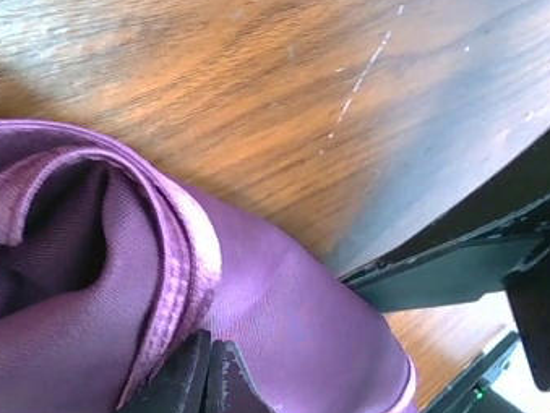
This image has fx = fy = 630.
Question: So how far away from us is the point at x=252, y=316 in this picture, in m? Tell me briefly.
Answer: The distance between the lens and the point at x=252, y=316 is 0.160 metres.

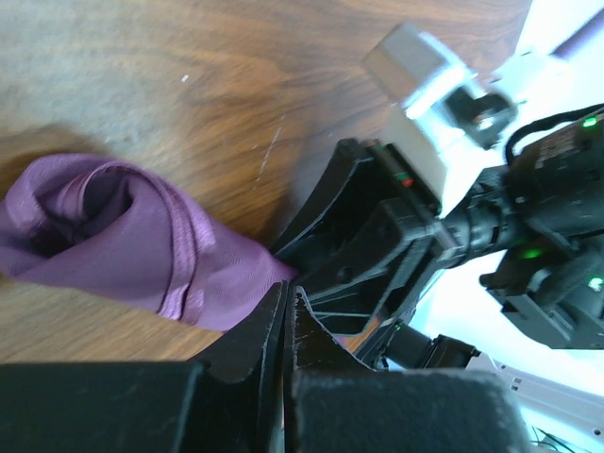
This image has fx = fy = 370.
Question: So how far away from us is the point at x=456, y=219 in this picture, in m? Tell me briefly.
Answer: The distance between the lens and the point at x=456, y=219 is 0.200 metres.

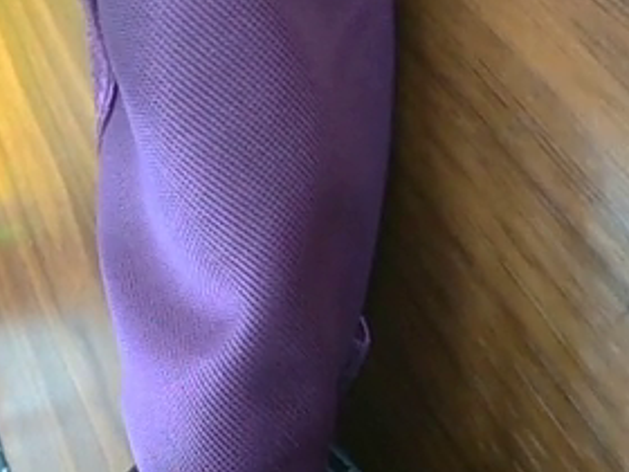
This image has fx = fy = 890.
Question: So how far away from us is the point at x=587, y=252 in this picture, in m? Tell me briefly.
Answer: The distance between the lens and the point at x=587, y=252 is 0.098 metres.

